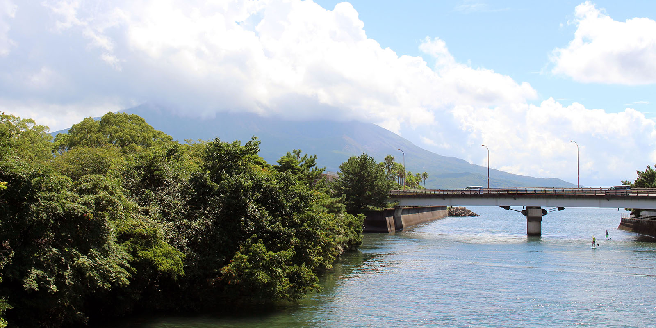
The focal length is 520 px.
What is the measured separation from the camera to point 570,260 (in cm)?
5641

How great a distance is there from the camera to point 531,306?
1326 inches

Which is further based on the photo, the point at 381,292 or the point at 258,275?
the point at 381,292

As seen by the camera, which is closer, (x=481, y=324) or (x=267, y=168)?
(x=481, y=324)

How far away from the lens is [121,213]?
26.5 metres

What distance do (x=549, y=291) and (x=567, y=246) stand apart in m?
37.0

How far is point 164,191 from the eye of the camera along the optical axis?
33969 millimetres

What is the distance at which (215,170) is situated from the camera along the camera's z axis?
34969 millimetres

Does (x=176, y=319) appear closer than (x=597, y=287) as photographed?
Yes

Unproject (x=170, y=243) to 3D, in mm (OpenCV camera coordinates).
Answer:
(-9408, 4735, 30781)

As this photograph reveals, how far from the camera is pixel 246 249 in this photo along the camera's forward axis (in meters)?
29.9

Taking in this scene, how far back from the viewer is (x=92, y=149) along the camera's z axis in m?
63.2

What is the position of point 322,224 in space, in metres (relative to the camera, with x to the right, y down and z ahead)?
(-0.38, 4.15, 35.16)

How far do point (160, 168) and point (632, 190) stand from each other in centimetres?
7070

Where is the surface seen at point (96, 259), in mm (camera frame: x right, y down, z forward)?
(-10412, 4307, 23203)

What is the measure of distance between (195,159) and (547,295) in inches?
1676

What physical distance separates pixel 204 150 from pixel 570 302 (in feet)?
89.5

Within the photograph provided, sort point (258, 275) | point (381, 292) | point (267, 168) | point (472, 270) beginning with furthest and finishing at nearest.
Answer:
point (267, 168)
point (472, 270)
point (381, 292)
point (258, 275)

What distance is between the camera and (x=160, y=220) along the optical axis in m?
31.3

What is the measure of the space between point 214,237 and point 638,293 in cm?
3093

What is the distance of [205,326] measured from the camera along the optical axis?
27500mm

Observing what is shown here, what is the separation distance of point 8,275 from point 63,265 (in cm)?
220

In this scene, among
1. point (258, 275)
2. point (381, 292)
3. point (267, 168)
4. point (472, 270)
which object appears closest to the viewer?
point (258, 275)
